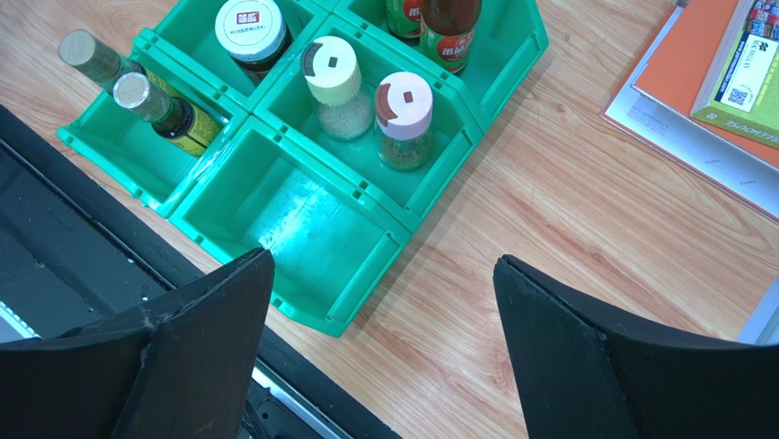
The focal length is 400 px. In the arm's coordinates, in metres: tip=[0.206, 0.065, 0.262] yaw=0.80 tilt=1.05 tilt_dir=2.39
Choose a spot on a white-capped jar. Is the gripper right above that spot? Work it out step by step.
White-capped jar: pixel (250, 26)
Going straight down, the gripper lands at: (393, 276)
Offset right in the image ~ -0.126 m
Offset up in the image ~ 0.215 m
Image right, in the arm's axes = (cos(yaw), sin(yaw)) = (cos(0.80), sin(0.80)) = (0.697, 0.717)
Image up, in the arm's axes = (-sin(yaw), cos(yaw)) = (-0.717, 0.697)
Move = offset right * image right + offset up * image up = -0.126 * (0.697, 0.717) + 0.215 * (-0.717, 0.697) = (-0.242, 0.060) m
Goal = tip + move = (0.206, 0.065) + (-0.242, 0.060) = (-0.036, 0.125) m
Distance to move = sqrt((-0.242)**2 + 0.060**2) = 0.249 m
Lined up (within 0.02 m)? 0.249 >= 0.02, so no
